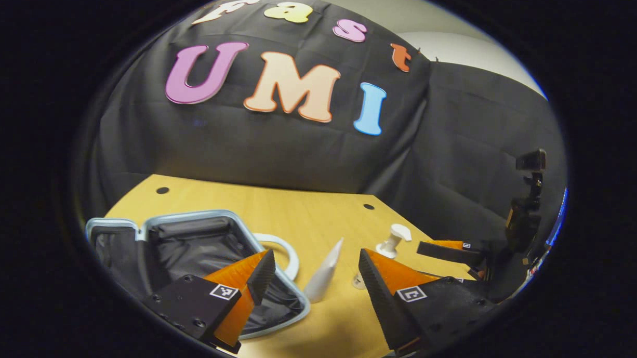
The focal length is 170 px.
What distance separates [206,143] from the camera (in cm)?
49.7

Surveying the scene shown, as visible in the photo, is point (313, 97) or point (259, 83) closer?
point (259, 83)

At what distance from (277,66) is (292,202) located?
1.900 ft

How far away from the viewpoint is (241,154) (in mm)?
566

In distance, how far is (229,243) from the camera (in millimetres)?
298

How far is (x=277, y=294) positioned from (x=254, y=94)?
2.047 feet

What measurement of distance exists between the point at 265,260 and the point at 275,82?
0.60 m

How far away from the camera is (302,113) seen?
0.58 metres

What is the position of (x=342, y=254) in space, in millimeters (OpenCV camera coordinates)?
(58, 209, 366)

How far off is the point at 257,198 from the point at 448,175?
866 millimetres

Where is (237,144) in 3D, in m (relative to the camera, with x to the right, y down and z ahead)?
(-0.294, -0.143, 0.544)

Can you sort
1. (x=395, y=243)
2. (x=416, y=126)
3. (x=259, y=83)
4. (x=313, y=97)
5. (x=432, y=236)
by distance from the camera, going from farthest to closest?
1. (x=416, y=126)
2. (x=432, y=236)
3. (x=313, y=97)
4. (x=259, y=83)
5. (x=395, y=243)

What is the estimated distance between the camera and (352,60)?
1.796ft

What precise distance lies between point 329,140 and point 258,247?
541 millimetres

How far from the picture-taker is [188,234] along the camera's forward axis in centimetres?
24.8

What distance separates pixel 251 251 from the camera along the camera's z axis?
0.862ft

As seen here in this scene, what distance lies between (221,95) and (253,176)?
37.6cm

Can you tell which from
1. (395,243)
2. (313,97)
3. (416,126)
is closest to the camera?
(395,243)

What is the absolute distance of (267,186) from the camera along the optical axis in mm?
668

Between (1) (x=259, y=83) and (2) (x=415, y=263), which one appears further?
(1) (x=259, y=83)

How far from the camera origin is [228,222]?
0.32 metres

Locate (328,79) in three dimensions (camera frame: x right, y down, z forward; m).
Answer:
(0.036, -0.447, 0.546)

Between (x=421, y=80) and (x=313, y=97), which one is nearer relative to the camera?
(x=313, y=97)
